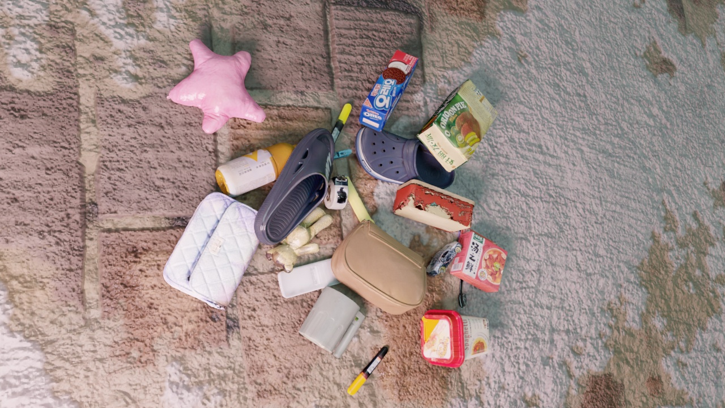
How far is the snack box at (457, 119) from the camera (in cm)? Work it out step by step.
Edge pixels: (484, 96), (434, 157)
True span across the line of sight ≈ 18.0 cm
Span in the image = sqrt((484 - 434)^2 + (157 - 96)^2) = 79 px
Focal length ≈ 520 px
Depth = focal length * true span / span in the image = 520 * 18.0 / 79 = 118.5 cm
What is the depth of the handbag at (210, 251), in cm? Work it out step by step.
Edge pixels: (241, 202), (193, 297)
True span across the line of sight ≈ 19.7 cm
Span in the image = sqrt((241 - 193)^2 + (297 - 202)^2) = 106 px
Depth = focal length * true span / span in the image = 520 * 19.7 / 106 = 96.6 cm
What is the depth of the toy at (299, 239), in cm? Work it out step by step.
Edge pixels: (276, 264), (331, 216)
True span across the line of sight ≈ 14.8 cm
Span in the image = sqrt((331 - 276)^2 + (264 - 216)^2) = 73 px
Depth = focal length * true span / span in the image = 520 * 14.8 / 73 = 105.4 cm
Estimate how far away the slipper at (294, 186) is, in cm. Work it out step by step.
Edge pixels: (330, 132), (265, 244)
True span across the line of sight ≈ 25.3 cm
Span in the image = sqrt((330 - 265)^2 + (244 - 132)^2) = 129 px
Depth = focal length * true span / span in the image = 520 * 25.3 / 129 = 102.0 cm
